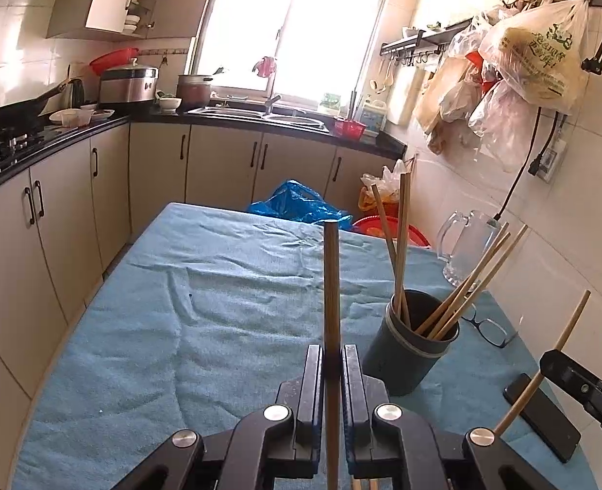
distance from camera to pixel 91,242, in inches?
Somewhere near 45.3 in.

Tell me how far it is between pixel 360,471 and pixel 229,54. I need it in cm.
~216.0 cm

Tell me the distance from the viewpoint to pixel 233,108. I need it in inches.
The camera is 67.6 in from pixel 233,108.

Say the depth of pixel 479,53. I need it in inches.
It's 20.8 in away.

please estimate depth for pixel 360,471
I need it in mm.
I'd say 59 mm.

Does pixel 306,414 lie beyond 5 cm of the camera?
yes

